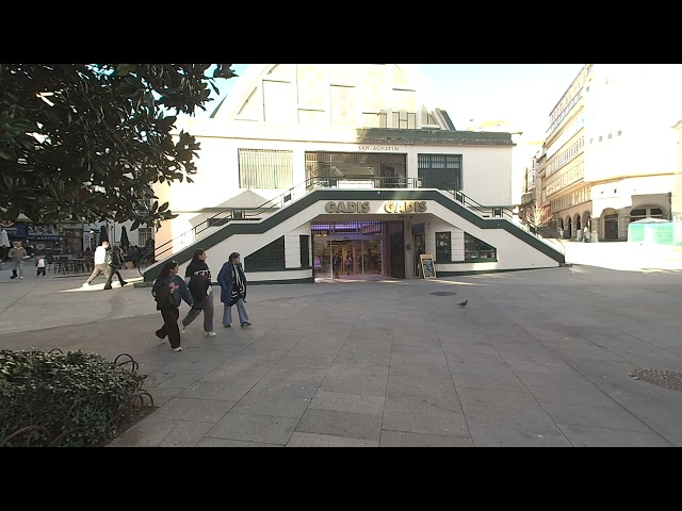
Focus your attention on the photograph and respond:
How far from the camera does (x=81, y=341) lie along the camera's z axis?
22.2 feet

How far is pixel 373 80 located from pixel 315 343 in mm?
20719

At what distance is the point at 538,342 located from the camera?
6.53 metres

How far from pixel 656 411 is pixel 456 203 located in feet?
47.2

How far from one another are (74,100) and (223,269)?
14.4 feet

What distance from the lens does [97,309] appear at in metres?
9.96

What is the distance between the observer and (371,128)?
2038 centimetres

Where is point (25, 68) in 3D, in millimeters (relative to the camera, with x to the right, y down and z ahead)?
(-2900, -1716, 3252)

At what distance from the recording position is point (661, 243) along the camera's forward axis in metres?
31.2

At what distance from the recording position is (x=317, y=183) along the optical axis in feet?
60.3

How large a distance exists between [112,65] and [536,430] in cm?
532

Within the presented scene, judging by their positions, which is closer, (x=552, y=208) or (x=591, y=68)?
(x=591, y=68)

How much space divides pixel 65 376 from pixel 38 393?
28 cm

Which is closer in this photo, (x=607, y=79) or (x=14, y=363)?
(x=14, y=363)

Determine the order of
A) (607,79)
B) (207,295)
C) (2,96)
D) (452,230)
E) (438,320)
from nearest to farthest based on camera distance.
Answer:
(2,96), (207,295), (438,320), (452,230), (607,79)

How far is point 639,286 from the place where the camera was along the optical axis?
1212cm

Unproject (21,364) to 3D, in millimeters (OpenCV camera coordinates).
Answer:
(-3374, 1155, 3746)

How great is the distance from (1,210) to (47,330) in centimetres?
556

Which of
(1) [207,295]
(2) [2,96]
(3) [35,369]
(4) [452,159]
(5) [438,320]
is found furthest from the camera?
(4) [452,159]

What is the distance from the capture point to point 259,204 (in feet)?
63.6

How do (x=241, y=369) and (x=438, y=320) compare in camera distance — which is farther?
(x=438, y=320)

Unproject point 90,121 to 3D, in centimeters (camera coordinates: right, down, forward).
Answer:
(-260, -139, 367)

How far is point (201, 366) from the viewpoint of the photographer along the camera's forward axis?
541cm
